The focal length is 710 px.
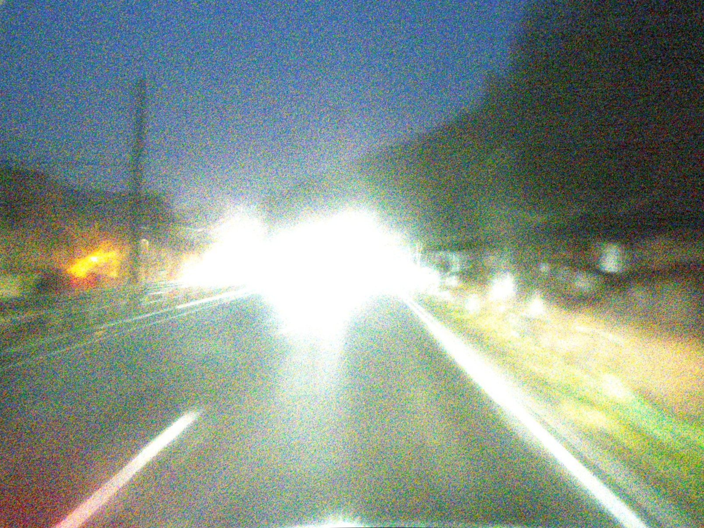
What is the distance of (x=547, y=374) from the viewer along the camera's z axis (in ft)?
30.2

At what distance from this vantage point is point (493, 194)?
42.8 metres

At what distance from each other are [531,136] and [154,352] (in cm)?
2628

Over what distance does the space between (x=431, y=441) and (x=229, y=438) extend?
180 cm

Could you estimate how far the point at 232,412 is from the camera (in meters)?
7.26

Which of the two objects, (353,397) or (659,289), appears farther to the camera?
(353,397)

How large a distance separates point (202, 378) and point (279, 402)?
81.0 inches

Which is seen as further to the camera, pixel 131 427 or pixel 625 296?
pixel 625 296

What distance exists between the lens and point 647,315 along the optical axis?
7.13m

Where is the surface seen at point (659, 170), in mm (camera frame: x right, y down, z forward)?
(7876, -2287, 17814)

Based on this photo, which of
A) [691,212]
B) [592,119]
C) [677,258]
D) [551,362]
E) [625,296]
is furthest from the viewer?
[592,119]

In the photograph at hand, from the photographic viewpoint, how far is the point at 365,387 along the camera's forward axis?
8.86m

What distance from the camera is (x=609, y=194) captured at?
21784 mm

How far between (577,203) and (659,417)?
712 inches

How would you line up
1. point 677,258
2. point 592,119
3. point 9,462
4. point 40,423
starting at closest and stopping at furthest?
point 9,462 → point 40,423 → point 677,258 → point 592,119

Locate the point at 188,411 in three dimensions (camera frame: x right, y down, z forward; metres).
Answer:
(-1.62, 1.40, 7.15)

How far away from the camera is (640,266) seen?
7.62 metres

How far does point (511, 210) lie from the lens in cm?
3848

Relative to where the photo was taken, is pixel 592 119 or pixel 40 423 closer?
pixel 40 423

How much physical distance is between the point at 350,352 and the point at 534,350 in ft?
10.3

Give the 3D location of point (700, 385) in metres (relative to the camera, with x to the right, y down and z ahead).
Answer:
(2.96, 0.98, 5.91)

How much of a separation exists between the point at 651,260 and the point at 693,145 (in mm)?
9881

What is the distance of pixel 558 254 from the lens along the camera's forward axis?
11.2 m
